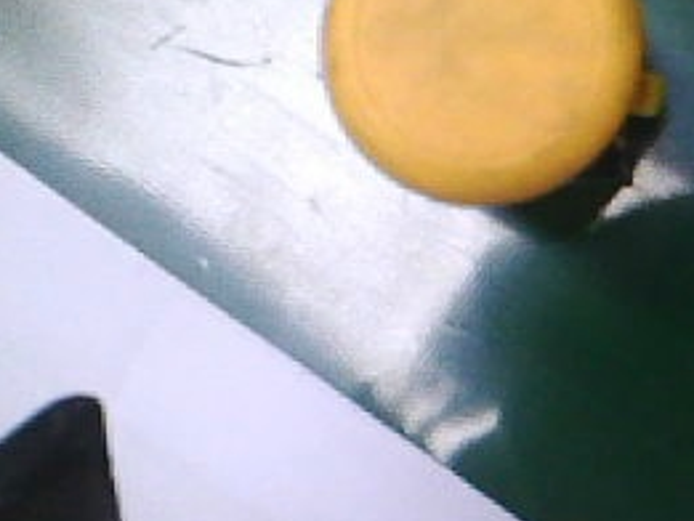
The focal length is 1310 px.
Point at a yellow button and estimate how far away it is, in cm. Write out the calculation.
Pixel: (485, 17)
Endpoints: (325, 42), (642, 42)
Size in pixels = 642 − 325 = 317 px
Actual size ≈ 3.3 cm
Depth = focal length × actual size / size in pixels = 1310 × 3.3 / 317 = 13.6 cm
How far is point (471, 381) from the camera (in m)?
0.222
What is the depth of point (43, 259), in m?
0.300
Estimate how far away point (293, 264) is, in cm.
22.6
